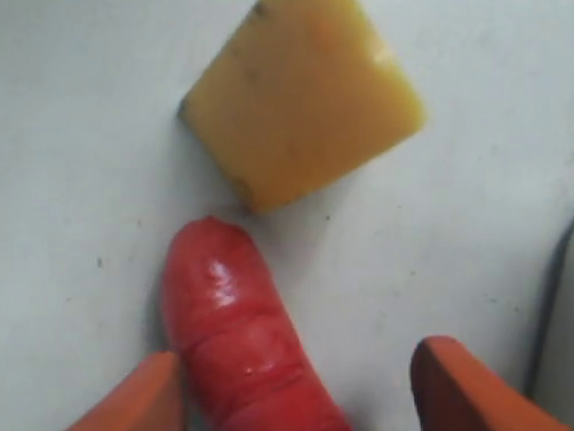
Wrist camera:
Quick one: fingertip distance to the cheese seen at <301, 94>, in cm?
6.2

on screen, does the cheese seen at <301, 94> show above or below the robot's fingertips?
above

